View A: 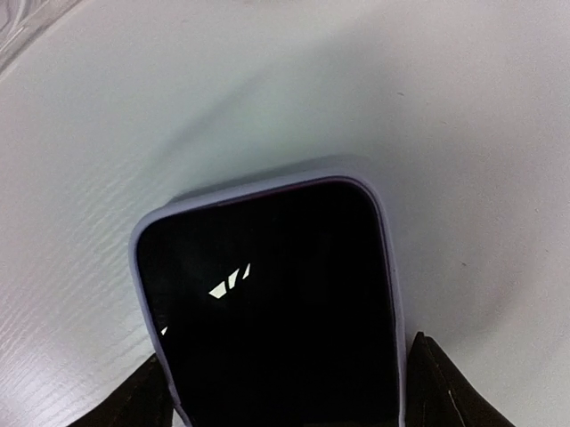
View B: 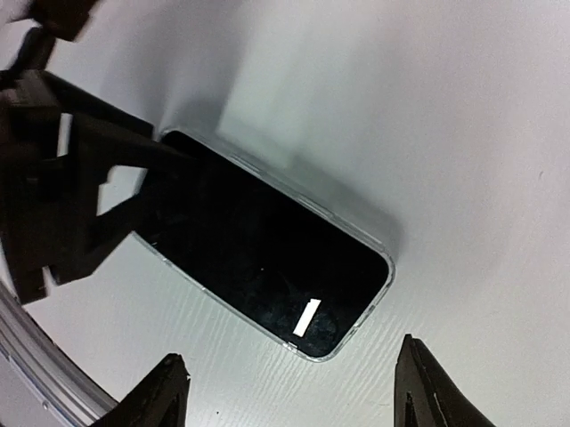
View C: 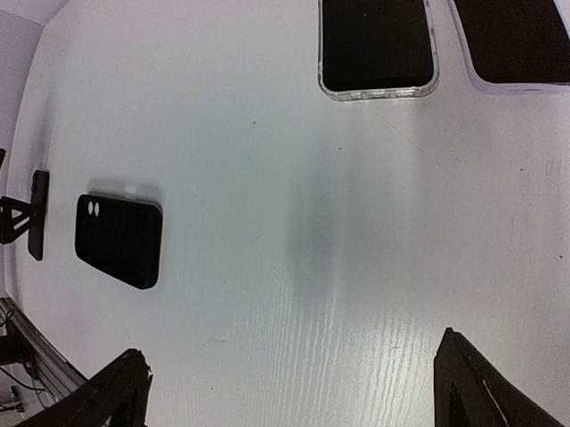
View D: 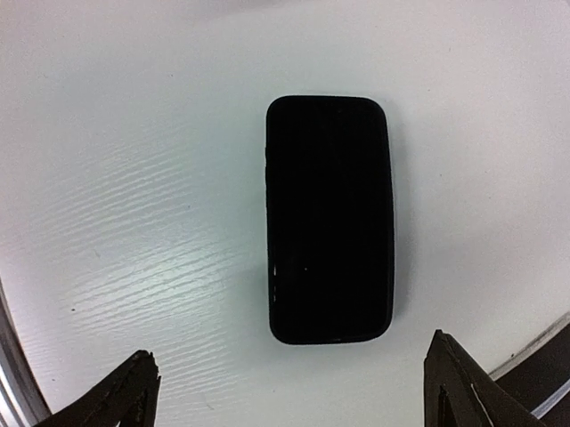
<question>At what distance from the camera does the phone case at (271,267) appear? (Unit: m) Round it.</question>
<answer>0.18</answer>
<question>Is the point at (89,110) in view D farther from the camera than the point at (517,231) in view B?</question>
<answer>Yes</answer>
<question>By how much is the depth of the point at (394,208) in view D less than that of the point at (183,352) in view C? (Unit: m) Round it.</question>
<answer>0.05</answer>
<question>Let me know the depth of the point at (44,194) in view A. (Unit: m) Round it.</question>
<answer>0.09</answer>
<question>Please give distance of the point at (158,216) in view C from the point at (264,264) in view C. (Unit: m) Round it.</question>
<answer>0.11</answer>
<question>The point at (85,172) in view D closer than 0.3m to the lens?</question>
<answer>Yes</answer>
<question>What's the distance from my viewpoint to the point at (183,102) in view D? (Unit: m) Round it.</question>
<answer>0.19</answer>
